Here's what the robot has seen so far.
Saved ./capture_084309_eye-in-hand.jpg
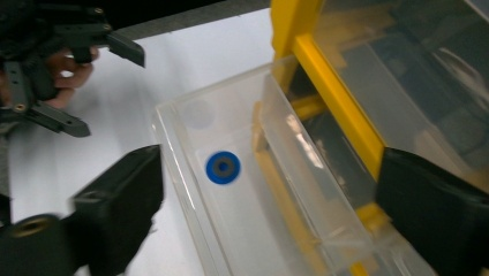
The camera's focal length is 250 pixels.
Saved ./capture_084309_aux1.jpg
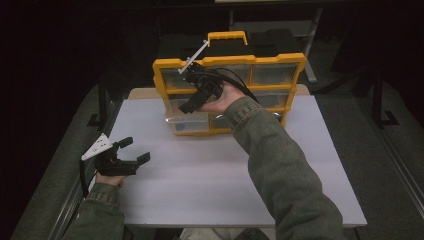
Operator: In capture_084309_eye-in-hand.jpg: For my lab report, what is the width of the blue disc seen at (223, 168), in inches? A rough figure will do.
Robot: 1
